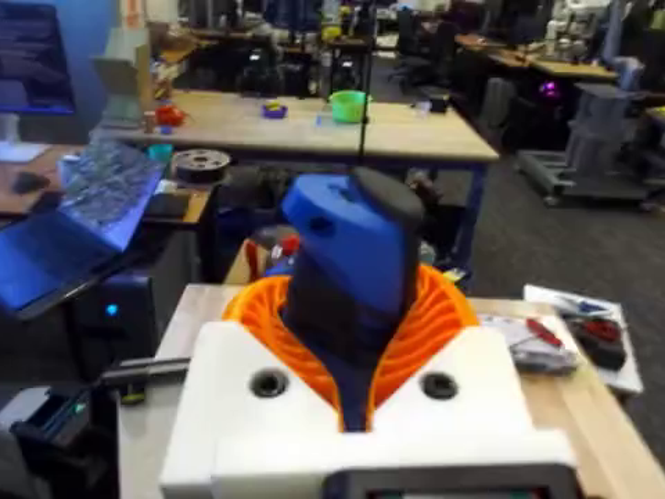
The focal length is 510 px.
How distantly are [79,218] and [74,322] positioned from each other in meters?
0.25

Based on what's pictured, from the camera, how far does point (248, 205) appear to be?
9.425 ft

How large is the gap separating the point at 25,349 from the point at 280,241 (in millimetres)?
1371

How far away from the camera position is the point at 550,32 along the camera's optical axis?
547.1 centimetres

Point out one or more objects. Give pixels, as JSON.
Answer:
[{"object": "screwdriver", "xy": [353, 257]}]

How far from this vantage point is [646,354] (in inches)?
90.42

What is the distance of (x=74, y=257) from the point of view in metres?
1.12

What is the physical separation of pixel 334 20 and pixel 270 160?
3719 millimetres

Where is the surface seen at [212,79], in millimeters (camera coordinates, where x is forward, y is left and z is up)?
(4721, 1118, 1587)

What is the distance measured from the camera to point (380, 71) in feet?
23.31

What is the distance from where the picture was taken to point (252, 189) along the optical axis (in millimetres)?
3006

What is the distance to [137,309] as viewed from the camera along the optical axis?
5.245 feet

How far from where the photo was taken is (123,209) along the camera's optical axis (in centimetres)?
122.3

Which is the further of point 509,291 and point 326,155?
point 509,291

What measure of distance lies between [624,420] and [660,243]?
10.049 ft

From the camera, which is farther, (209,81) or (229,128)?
(209,81)

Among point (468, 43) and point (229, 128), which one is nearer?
point (229, 128)

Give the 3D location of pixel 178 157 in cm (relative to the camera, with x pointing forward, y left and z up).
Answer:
(180.0, 54.8, 32.7)
